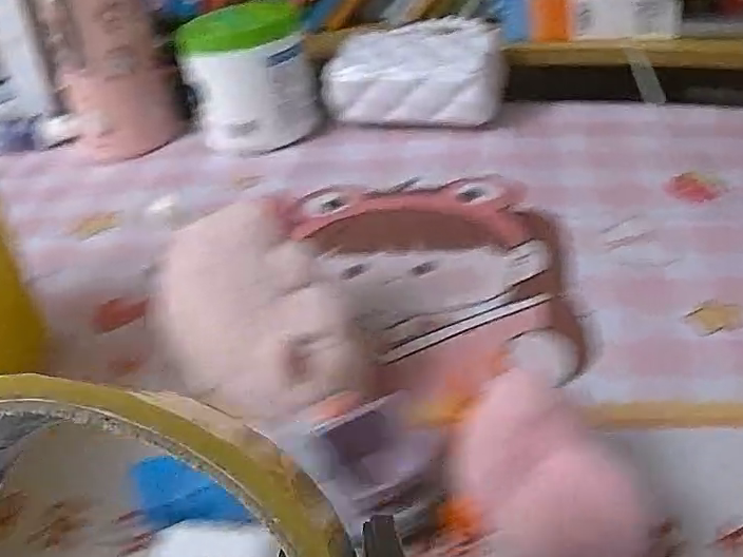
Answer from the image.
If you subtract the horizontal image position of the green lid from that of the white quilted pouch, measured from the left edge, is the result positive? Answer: yes
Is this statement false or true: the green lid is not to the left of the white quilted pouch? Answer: false
